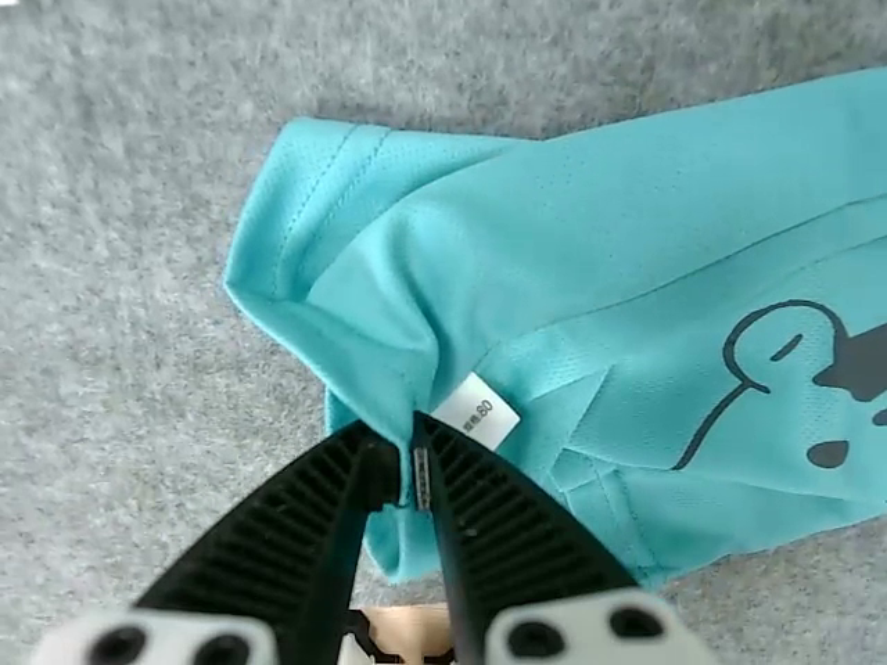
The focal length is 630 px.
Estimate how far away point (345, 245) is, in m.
0.15
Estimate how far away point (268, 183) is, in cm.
14.2
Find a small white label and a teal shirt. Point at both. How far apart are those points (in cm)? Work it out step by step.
Small white label: pixel (476, 412), depth ≈ 15.7 cm
Teal shirt: pixel (663, 283), depth ≈ 14.9 cm
Offset in the image plane ≈ 5.3 cm
Depth offset = 15.7 − 14.9 = 0.8 cm
Straight-line distance = √(offset in the image plane² + depth offset²) = √(5.3² + 0.8²) = 5.4 cm
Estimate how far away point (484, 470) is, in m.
0.11
